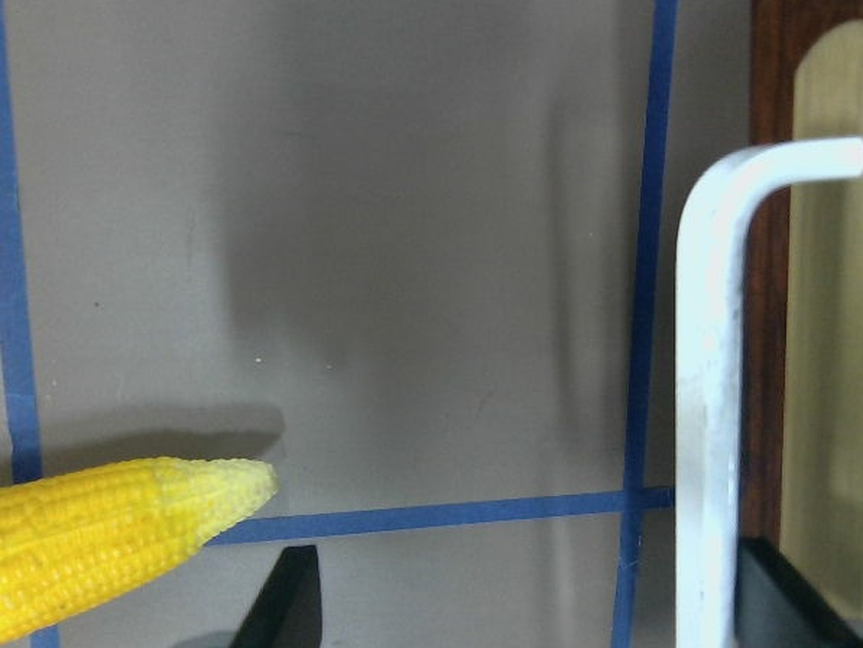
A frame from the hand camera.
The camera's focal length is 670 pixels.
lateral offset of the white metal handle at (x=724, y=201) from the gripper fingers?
right 36 millimetres

